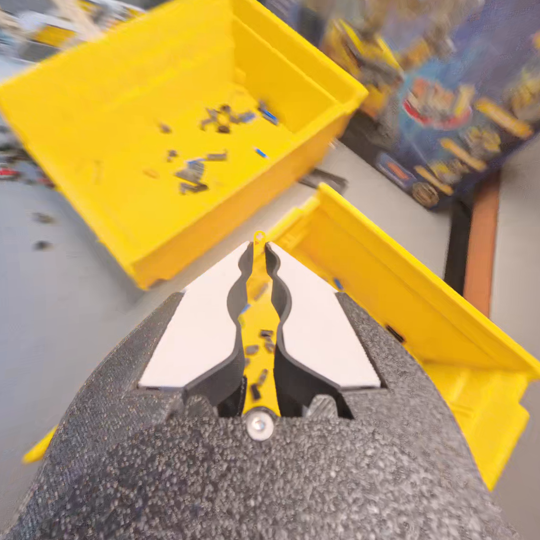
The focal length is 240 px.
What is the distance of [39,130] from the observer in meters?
0.245

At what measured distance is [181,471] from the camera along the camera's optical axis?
0.045 metres

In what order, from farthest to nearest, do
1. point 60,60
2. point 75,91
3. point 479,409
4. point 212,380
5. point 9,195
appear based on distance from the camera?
1. point 9,195
2. point 75,91
3. point 60,60
4. point 479,409
5. point 212,380

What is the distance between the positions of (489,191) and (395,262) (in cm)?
18.3

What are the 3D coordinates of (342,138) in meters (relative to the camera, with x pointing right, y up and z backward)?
(0.102, 0.186, -0.347)

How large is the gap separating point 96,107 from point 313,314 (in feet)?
1.119

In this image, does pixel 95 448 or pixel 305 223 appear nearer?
pixel 95 448

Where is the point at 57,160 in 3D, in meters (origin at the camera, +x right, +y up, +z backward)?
(-0.241, 0.124, -0.267)

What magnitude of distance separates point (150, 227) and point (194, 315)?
0.246 m

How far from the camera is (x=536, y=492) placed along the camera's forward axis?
0.669ft

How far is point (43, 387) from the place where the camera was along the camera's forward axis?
235 mm

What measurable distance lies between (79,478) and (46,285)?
1.003 feet

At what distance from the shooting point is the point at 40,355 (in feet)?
0.794

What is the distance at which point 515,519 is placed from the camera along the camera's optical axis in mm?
203

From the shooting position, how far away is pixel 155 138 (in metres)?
0.324

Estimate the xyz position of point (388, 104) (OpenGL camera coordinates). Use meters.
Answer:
(0.128, 0.179, -0.268)

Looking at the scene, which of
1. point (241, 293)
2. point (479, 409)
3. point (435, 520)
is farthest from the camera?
point (479, 409)

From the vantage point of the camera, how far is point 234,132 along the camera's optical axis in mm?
338

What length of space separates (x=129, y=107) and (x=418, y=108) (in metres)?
0.325

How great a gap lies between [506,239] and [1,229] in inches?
21.87

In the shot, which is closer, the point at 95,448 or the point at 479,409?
the point at 95,448

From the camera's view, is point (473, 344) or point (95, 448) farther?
point (473, 344)

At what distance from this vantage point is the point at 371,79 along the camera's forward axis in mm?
260
